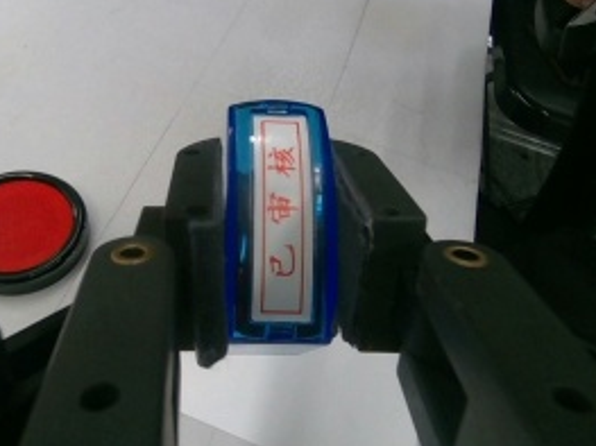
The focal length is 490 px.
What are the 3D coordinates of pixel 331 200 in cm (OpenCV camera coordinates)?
(0.7, -0.5, 10.4)

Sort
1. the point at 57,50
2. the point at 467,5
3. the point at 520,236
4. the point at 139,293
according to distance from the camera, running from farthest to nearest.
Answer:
the point at 467,5 → the point at 520,236 → the point at 57,50 → the point at 139,293

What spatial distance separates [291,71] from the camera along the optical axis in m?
0.360

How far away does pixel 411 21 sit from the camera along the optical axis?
16.91 inches

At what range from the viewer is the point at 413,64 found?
0.395 m

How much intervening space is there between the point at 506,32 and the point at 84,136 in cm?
81.3

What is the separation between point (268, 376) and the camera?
0.232 meters

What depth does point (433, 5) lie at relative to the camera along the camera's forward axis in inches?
17.72

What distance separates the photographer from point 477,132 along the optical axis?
1.198 ft

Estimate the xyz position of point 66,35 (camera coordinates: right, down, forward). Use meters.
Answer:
(-0.164, -0.134, 0.333)

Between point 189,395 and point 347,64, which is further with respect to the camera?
point 347,64

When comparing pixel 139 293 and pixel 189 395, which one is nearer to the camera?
pixel 139 293

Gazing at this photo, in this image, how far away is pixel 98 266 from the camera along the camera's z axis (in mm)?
73

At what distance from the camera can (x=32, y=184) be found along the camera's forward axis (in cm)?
24.6

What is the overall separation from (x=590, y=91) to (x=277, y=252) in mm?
379

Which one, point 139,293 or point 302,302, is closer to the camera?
point 139,293

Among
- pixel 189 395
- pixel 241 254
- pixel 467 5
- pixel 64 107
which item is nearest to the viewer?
pixel 241 254

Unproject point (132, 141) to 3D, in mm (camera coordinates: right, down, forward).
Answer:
(-101, -50, 292)

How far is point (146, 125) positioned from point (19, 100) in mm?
81

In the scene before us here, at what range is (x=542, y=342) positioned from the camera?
0.065 m

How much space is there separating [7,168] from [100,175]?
5.2cm

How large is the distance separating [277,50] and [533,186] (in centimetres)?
107.0

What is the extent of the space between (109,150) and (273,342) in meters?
0.221
